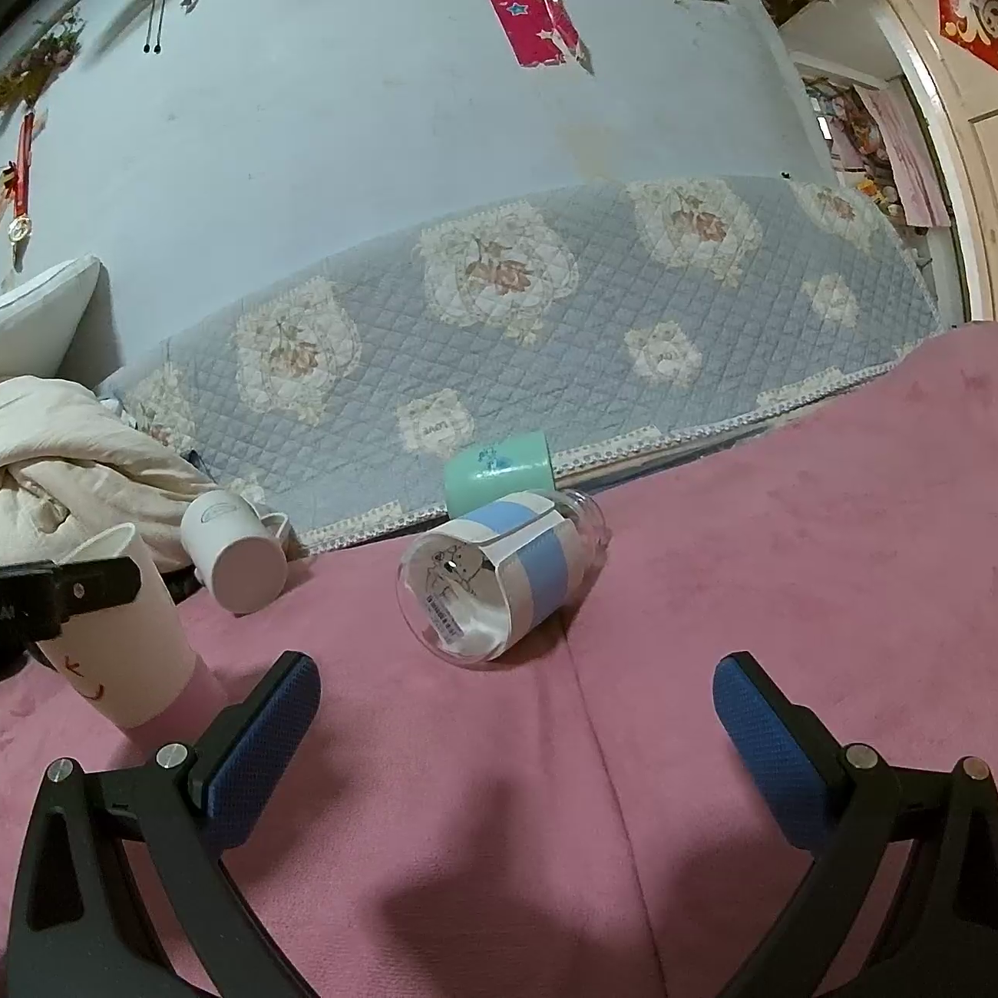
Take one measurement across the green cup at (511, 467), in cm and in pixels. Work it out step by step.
Actual size ≈ 8.8 cm
Edge pixels: (444, 488), (549, 456)
Size in the image = √((549 - 444)² + (488 - 456)²) = 110 px
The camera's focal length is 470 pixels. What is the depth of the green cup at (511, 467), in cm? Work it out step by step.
Distance = focal length × actual size / size in the image = 470 × 8.8 / 110 = 37.6 cm
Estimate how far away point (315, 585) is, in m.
0.373
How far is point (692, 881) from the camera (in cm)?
11.2
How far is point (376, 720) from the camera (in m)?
0.216
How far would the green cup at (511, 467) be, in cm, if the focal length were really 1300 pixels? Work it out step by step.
Distance = focal length × actual size / size in the image = 1300 × 8.8 / 110 = 104.0 cm
